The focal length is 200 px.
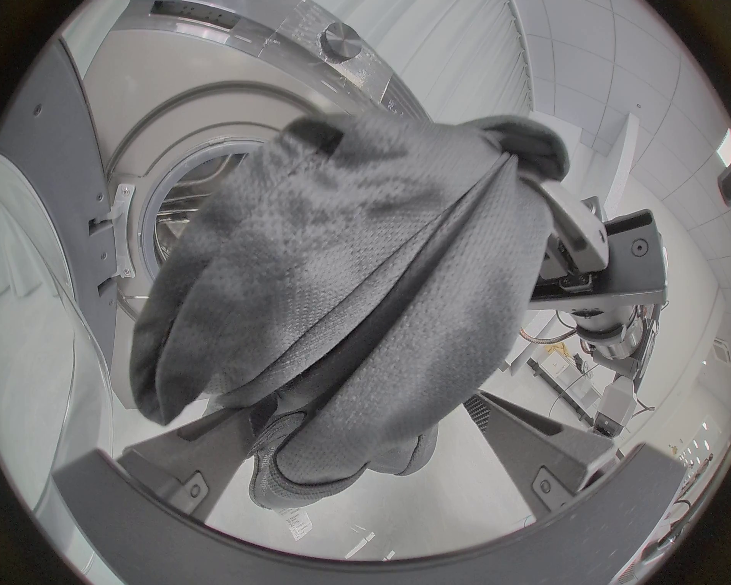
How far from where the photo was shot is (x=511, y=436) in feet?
0.174

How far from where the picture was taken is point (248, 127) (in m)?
0.186

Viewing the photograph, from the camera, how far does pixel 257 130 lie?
19.6 cm

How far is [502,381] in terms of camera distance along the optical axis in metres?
1.376

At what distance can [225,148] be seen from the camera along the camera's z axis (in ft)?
0.594

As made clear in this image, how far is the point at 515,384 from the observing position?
4.703 feet

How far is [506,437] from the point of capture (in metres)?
0.055

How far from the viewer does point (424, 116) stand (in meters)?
0.313
